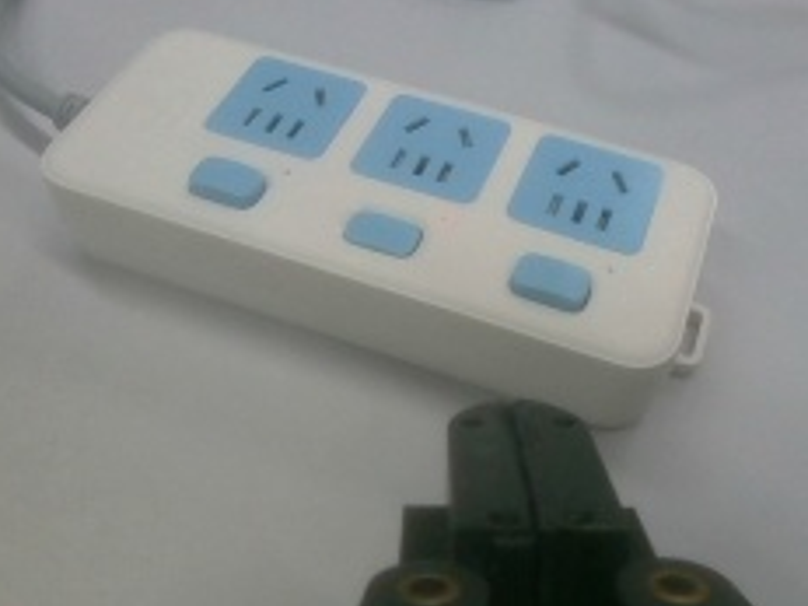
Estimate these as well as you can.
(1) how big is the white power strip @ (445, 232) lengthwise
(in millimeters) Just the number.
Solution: 175
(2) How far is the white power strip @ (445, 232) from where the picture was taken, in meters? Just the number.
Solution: 0.185
